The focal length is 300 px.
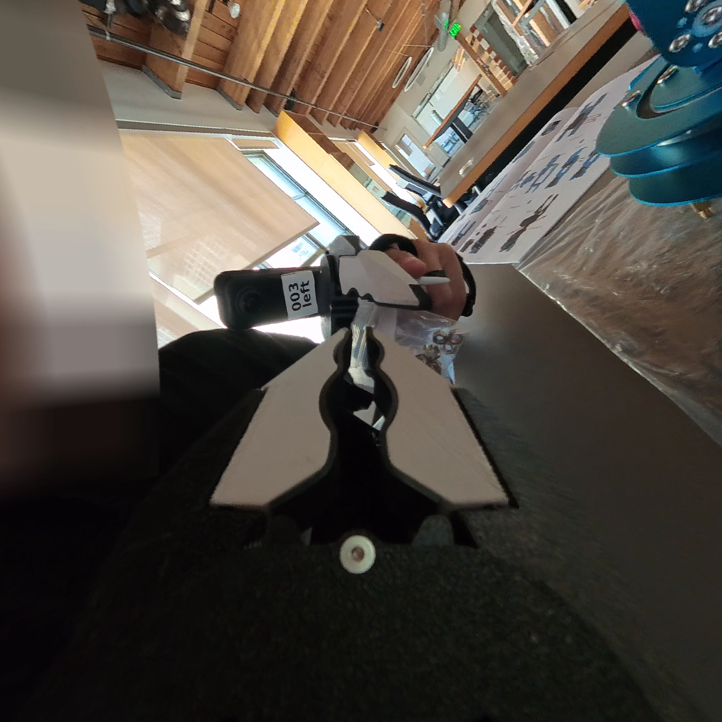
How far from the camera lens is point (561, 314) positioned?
0.204 metres

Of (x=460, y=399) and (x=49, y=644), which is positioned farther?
(x=49, y=644)

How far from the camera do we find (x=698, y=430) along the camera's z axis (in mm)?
108

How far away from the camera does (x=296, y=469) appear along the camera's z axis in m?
0.071

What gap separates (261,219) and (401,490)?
3.293 meters

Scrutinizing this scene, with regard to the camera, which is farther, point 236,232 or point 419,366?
point 236,232

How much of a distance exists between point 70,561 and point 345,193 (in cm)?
519.1

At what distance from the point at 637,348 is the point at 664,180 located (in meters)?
0.072

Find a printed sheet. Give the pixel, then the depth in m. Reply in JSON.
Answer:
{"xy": [527, 187], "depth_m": 0.411}

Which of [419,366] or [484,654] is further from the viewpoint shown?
[419,366]

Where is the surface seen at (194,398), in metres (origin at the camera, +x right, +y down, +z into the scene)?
(-0.168, 0.037, 0.306)

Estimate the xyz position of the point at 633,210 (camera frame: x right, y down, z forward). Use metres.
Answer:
(0.189, -0.105, 0.210)

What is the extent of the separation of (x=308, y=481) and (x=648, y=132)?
171 mm

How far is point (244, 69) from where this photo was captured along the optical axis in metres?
3.683

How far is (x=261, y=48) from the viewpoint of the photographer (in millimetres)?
3558

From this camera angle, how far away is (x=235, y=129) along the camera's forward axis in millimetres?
3577

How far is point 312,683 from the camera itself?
0.127 feet

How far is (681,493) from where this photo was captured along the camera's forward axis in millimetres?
102
